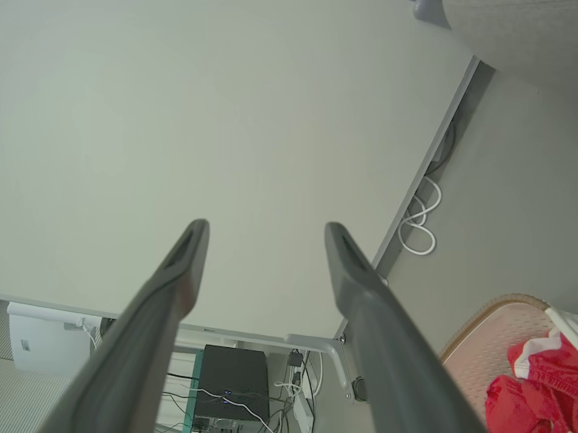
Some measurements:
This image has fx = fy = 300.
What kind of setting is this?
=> Indoors, with a plain grey floor.
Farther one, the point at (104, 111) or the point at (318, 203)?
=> the point at (318, 203)
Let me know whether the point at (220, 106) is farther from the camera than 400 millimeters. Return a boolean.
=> true
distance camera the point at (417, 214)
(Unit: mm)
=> 813 millimeters
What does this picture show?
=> A gripper's two dark fingers are held over a large pale panel, with cables, dark electronic equipment and a pinkish container of red and white fabric around it.
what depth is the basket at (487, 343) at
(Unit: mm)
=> 443 millimeters
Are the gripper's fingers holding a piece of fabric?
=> No, they're empty.
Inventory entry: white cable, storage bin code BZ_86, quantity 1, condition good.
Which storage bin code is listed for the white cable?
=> The white cable is listed under storage bin code BZ_86.
